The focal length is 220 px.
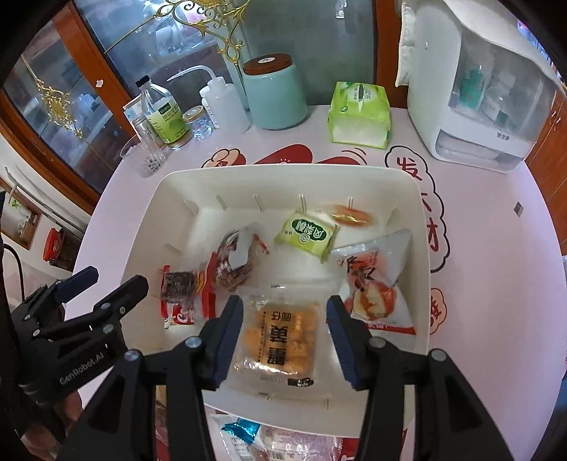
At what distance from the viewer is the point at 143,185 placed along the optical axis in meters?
0.403

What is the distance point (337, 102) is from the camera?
0.300 m

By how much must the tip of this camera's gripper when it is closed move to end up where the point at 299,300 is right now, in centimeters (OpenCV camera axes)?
(1.4, 1.9, 7.9)

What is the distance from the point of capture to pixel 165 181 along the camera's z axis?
255 millimetres

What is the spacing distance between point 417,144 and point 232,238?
35.4 cm

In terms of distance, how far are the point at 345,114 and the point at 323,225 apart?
18.5cm

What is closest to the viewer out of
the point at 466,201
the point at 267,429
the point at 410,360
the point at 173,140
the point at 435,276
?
the point at 410,360

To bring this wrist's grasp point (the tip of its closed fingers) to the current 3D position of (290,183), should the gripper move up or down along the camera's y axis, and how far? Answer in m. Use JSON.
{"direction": "up", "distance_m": 0.106}

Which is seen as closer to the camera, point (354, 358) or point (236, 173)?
point (354, 358)

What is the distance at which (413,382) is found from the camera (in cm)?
6.2

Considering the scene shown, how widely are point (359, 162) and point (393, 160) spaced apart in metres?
0.061

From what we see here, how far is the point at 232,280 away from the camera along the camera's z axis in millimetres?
242

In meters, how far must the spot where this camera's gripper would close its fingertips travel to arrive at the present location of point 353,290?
0.090

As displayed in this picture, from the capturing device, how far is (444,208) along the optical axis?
0.253 metres

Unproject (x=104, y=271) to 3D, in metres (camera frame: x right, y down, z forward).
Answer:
(-0.371, 0.057, 0.330)

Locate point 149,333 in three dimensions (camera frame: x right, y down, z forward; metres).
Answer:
(-0.182, 0.120, 0.233)

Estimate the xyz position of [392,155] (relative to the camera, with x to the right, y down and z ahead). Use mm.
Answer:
(179, -147, 306)

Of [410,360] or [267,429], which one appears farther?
[267,429]

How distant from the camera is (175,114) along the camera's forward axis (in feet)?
1.184

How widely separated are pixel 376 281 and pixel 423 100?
1.017ft

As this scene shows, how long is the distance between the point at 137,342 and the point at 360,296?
0.883 ft

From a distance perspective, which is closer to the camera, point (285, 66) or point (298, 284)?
point (298, 284)

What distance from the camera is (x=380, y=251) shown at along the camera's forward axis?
0.627 feet

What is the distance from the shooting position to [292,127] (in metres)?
0.375

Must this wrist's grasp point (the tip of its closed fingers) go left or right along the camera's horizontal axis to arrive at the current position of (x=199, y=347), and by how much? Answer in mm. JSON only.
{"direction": "left", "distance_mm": 34}

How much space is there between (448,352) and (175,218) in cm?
40.7

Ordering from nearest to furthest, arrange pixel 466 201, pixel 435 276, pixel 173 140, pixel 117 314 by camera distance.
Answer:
pixel 117 314
pixel 435 276
pixel 466 201
pixel 173 140
